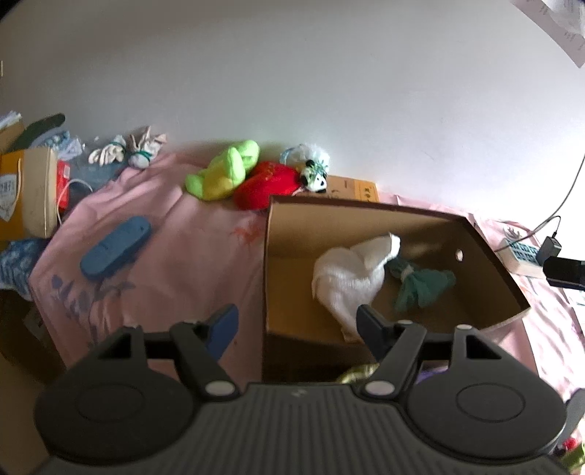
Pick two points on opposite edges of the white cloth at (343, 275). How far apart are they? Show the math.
Real span ≈ 8.9 cm
Endpoints: (315, 262), (378, 291)
Span in pixels = √((378 − 315)² + (291 − 262)²) = 69 px
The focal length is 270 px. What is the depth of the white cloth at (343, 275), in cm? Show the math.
Distance from the camera = focal length × real span / span in pixels = 270 × 8.9 / 69 = 34.8 cm
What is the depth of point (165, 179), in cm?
54.6
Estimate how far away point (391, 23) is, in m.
0.407
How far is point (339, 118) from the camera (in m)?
0.559
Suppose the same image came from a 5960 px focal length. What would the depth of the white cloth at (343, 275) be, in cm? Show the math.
Distance from the camera = focal length × real span / span in pixels = 5960 × 8.9 / 69 = 768.8 cm
